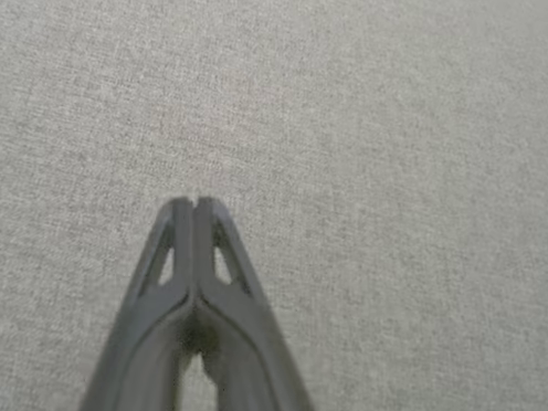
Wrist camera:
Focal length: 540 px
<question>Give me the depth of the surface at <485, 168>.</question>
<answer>About 9.3 inches</answer>
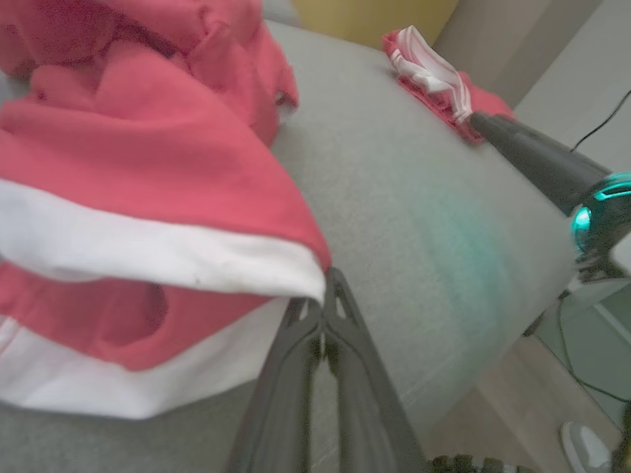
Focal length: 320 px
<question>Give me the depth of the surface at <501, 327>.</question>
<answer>About 9.8 inches</answer>
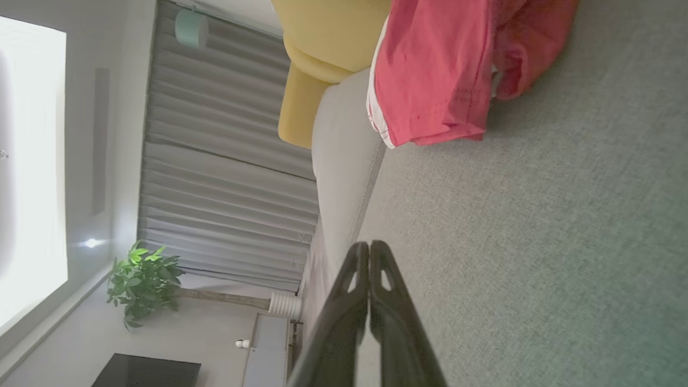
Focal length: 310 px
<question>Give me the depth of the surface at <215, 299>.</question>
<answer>About 146.7 inches</answer>
